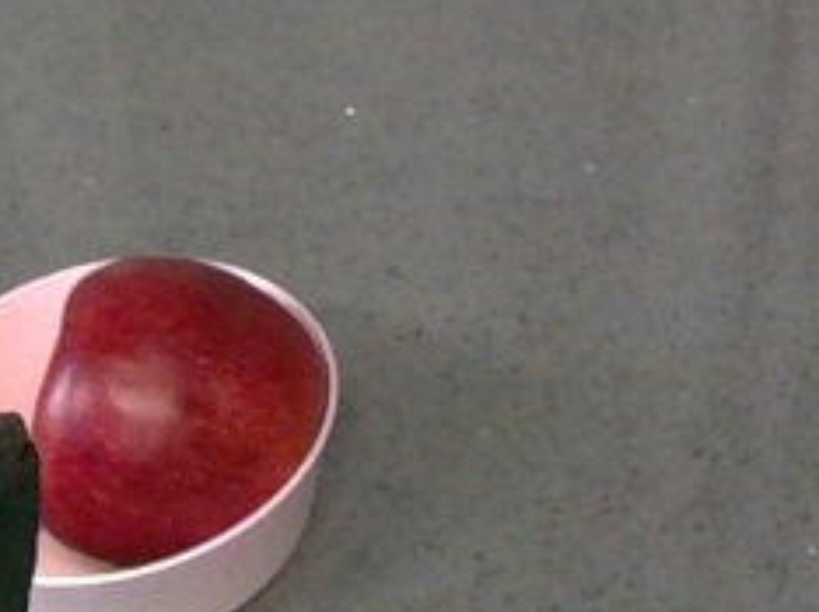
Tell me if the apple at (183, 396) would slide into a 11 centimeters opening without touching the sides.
Yes
